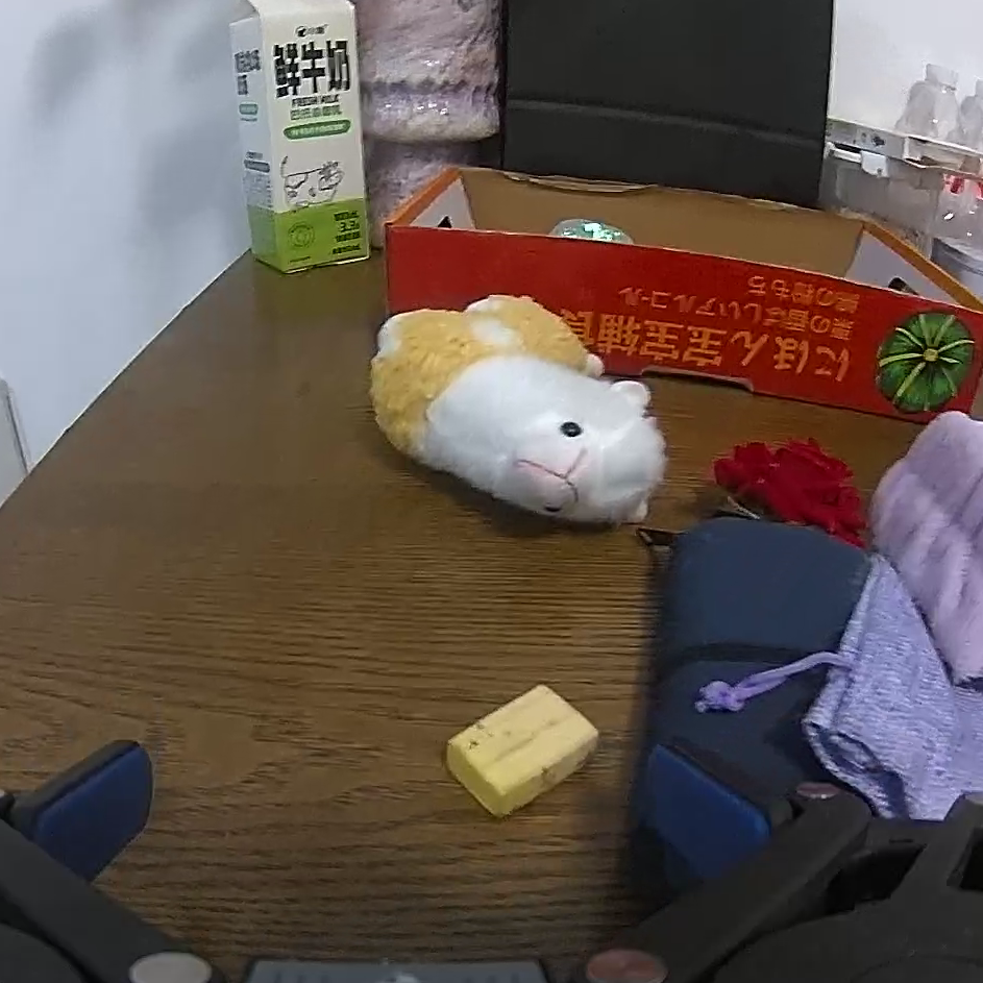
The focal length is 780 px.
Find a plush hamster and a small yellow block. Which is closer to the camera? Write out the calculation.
Plush hamster: at (488, 394), depth ≈ 25.6 cm
Small yellow block: at (535, 742), depth ≈ 18.0 cm
Comparison: 18.0 < 25.6
Answer: small yellow block
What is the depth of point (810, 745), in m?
0.14
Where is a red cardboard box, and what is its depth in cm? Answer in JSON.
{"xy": [778, 300], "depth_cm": 33.1}
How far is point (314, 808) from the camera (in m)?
0.18
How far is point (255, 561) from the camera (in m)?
0.26
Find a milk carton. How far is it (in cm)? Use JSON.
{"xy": [291, 37], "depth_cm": 44.3}
